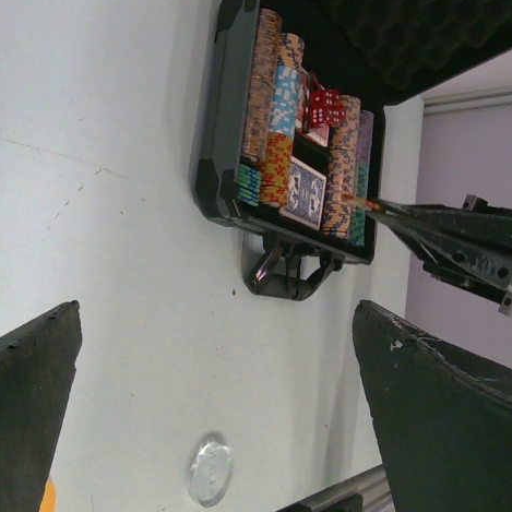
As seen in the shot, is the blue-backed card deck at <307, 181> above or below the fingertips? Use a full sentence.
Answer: The blue-backed card deck at <307, 181> appears above the fingertips in the shot.
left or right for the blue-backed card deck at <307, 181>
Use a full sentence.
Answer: The side of the gripper that the blue-backed card deck at <307, 181> is on is the right.
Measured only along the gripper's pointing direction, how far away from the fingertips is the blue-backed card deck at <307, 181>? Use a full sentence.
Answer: To be level with the blue-backed card deck at <307, 181>, the gripper must still advance 315 millimeters.
